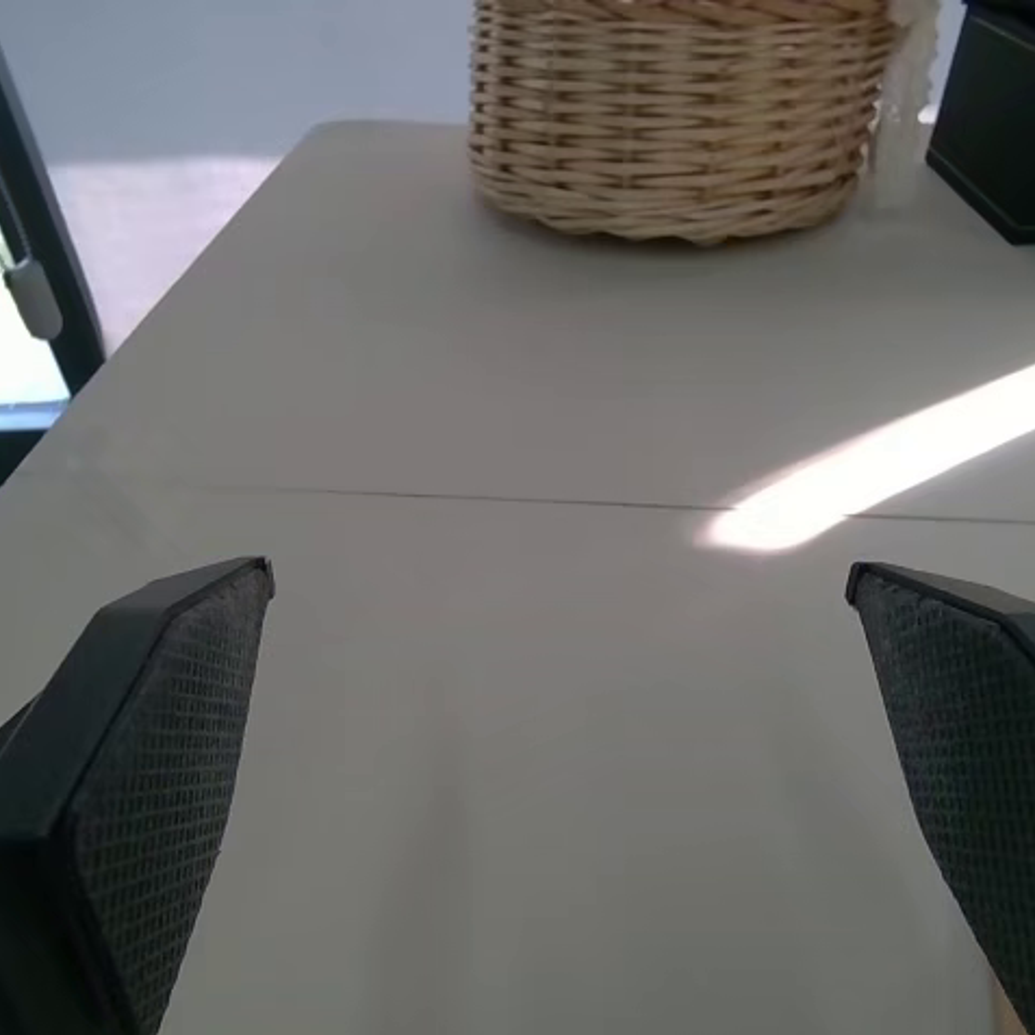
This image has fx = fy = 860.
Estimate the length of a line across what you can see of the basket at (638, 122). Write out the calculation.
Physical span ≈ 18.1 cm
Endpoints: (471, 122), (871, 122)
Span in pixels = 871 - 471 = 400 px
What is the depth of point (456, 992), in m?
0.15
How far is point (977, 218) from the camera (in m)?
0.42
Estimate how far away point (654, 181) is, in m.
0.37
